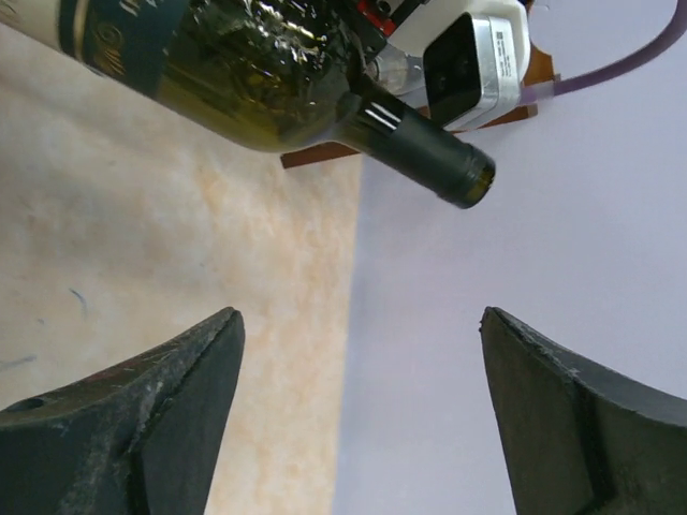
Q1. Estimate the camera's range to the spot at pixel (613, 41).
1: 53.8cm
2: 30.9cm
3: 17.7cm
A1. 1

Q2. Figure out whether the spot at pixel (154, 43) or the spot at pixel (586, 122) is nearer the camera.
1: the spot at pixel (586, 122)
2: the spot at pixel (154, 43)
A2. 2

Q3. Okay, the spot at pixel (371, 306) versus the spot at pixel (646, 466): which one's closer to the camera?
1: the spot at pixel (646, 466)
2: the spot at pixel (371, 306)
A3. 1

